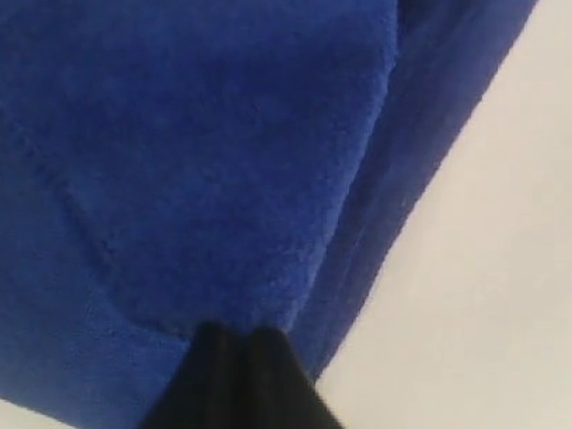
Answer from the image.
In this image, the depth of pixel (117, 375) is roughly 18.6 centimetres.
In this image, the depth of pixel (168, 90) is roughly 16.5 centimetres.
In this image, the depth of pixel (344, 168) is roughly 16.9 centimetres.
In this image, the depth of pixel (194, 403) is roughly 8.9 centimetres.
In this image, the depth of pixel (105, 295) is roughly 17.9 centimetres.
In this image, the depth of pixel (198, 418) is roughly 8.6 centimetres.
